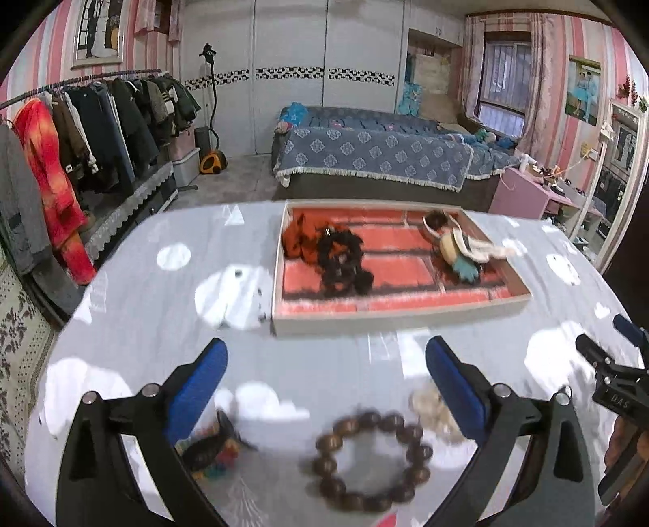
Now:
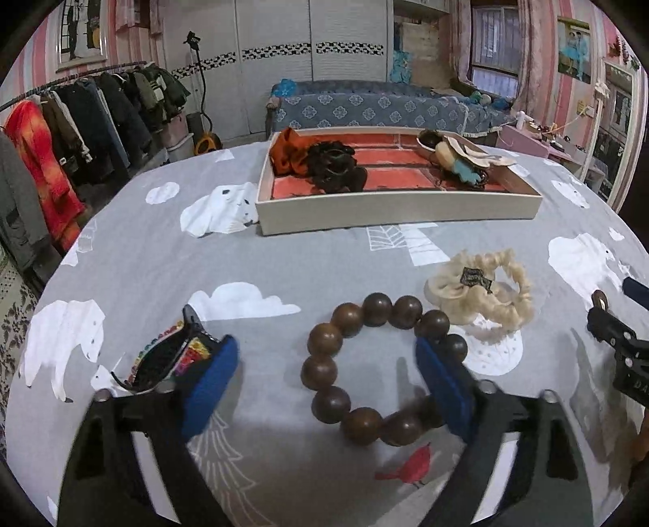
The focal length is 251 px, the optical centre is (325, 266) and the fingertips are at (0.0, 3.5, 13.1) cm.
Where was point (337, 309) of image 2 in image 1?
[338, 423]
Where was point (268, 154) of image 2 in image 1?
[280, 237]
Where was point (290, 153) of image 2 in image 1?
[301, 239]
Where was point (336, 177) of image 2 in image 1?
[344, 280]
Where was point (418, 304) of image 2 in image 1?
[401, 421]
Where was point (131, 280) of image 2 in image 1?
[153, 361]
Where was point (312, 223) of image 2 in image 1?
[321, 331]
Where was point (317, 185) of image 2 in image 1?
[326, 282]
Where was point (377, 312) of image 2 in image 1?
[369, 424]
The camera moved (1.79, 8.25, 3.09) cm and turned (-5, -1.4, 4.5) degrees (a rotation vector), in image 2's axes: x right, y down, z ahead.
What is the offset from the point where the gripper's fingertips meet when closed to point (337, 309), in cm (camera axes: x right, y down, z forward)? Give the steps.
Match in image 1: (338, 423)
Lens distortion: too large to triangulate
Depth ≈ 15.1 cm
Right of the camera = (x − centre x) × depth / focal length = (337 − 325) × 15.1 / 251 = 0.7 cm
Down from the camera = (y − centre y) × depth / focal length = (309 − 266) × 15.1 / 251 = 2.6 cm
From the fingertips = (right, down, depth) − fingertips = (0.7, 2.6, 15.1) − (0.0, 3.5, 13.1) = (0.7, -0.9, 2.0) cm
Would closing now pinch that exact spot? no
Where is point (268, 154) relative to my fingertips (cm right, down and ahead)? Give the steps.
Match in image 1: (280, 237)
Lens distortion: too large to triangulate
Depth ≈ 29.1 cm
Right of the camera ≈ -7.2 cm
Down from the camera ≈ -14.2 cm
From the fingertips = (right, down, depth) − fingertips = (-7.2, -14.2, 29.1) − (0.0, 3.5, 13.1) = (-7.2, -17.7, 16.0) cm
Would closing now pinch that exact spot? no
